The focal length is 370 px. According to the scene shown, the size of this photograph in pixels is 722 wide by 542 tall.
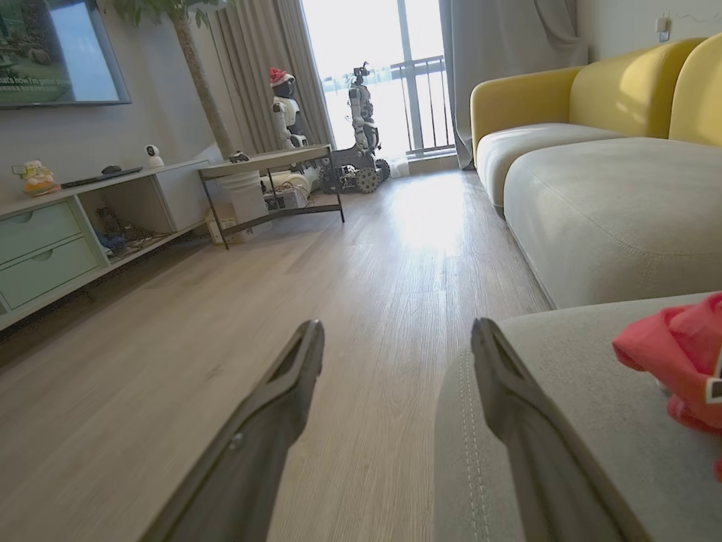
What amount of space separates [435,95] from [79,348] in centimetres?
341.9

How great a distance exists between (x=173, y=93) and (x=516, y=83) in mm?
2404

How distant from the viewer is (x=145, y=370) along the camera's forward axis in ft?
3.79

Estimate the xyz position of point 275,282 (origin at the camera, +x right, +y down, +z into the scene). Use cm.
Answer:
(-35.8, 5.1, 162.2)

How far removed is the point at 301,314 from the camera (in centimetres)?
128.4

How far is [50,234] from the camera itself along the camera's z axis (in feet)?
5.13

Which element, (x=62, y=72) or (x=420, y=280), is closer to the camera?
(x=420, y=280)

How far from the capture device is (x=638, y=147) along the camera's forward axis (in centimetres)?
101.2

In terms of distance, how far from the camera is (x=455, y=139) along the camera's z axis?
3373mm

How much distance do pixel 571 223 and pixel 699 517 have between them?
63.9 cm

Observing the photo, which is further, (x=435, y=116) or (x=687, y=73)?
(x=435, y=116)

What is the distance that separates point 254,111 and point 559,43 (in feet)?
8.83

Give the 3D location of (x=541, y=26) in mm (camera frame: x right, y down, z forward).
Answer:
(1465, -1985, 2878)

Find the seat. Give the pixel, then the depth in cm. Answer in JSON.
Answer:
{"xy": [629, 422], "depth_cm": 22.5}

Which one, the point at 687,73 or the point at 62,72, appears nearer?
the point at 687,73

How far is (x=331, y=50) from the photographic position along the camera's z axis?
11.609 ft

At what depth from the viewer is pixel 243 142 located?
349.2 cm

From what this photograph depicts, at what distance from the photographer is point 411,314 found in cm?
112.9
